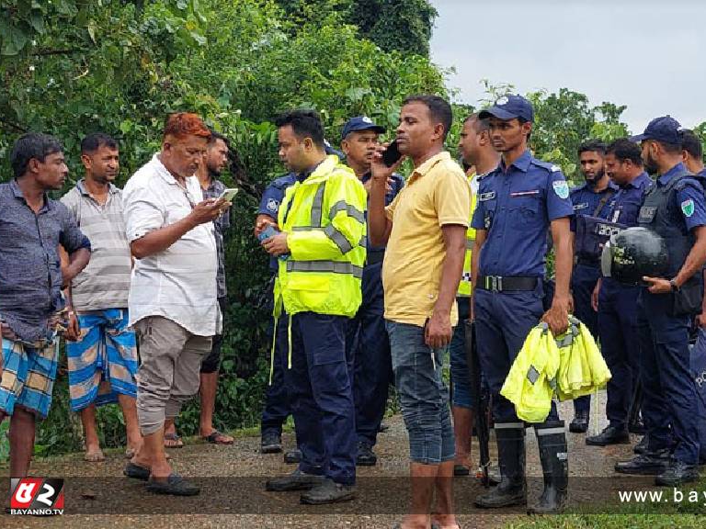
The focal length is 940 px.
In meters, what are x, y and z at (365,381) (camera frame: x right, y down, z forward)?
(0.09, 0.84, 6.74)

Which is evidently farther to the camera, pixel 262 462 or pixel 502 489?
pixel 262 462

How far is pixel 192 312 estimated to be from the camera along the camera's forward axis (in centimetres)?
549

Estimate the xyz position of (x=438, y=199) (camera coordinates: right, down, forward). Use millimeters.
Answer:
(421, -321, 4656)

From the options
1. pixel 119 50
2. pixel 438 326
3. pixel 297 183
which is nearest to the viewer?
pixel 438 326

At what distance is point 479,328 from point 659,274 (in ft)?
4.47

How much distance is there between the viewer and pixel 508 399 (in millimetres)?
5004

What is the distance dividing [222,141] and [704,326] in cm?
380

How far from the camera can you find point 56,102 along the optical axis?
296 inches

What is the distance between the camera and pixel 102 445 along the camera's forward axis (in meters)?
8.04

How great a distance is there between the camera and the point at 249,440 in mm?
7367

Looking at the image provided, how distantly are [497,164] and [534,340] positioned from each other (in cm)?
126

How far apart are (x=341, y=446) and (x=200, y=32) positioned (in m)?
4.19

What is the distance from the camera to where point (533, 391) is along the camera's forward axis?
4863mm

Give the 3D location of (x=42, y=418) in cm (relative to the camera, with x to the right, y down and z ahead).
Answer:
(-182, 90, 559)

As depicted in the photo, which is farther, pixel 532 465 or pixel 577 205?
pixel 577 205

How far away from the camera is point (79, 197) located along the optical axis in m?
6.55

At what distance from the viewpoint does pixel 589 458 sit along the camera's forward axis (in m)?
6.58

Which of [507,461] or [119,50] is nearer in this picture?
[507,461]

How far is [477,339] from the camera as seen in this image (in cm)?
533

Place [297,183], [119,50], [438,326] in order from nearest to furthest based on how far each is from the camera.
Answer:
[438,326], [297,183], [119,50]

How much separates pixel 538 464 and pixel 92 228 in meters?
3.43

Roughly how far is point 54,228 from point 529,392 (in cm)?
287
